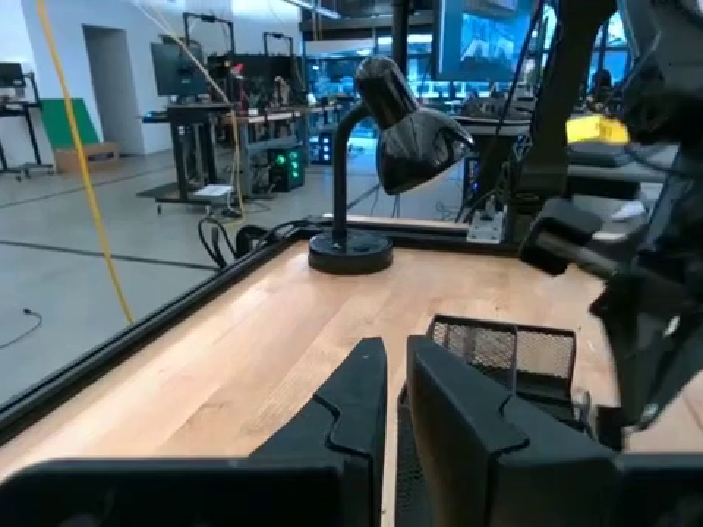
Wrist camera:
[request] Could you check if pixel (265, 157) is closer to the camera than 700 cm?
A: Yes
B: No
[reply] A
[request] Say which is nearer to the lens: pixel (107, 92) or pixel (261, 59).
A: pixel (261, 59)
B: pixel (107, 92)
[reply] A
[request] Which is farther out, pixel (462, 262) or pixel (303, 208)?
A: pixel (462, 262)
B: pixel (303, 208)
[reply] B
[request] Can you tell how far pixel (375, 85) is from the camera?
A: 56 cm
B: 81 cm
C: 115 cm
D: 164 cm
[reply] A
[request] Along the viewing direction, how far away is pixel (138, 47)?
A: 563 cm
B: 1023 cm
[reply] A
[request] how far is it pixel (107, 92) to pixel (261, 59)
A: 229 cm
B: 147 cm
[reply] A
